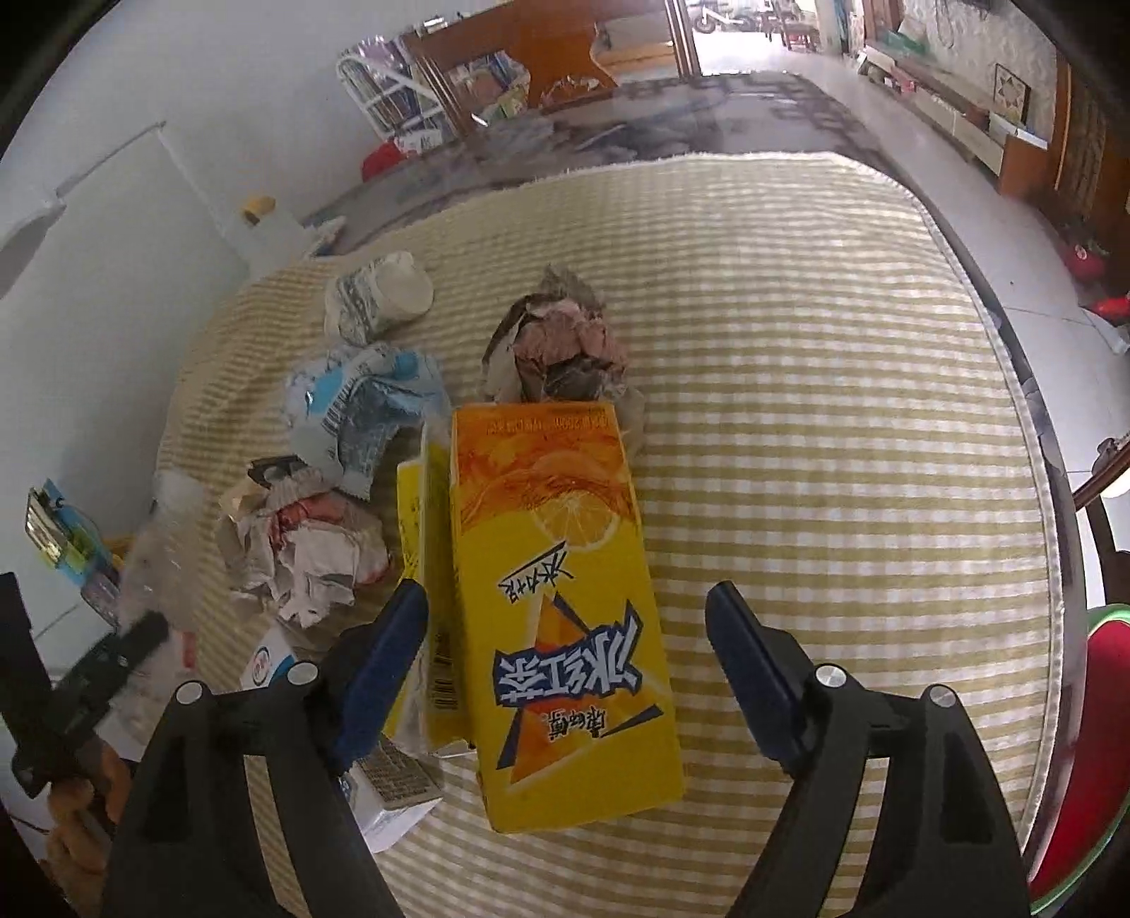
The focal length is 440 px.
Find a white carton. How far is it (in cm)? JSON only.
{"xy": [396, 791], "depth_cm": 12.8}
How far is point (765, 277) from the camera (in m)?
0.20
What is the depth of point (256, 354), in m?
0.36
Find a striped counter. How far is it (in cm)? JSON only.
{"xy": [848, 424], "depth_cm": 15.1}
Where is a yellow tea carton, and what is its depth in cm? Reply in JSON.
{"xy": [566, 601], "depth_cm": 11.6}
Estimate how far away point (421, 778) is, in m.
0.15
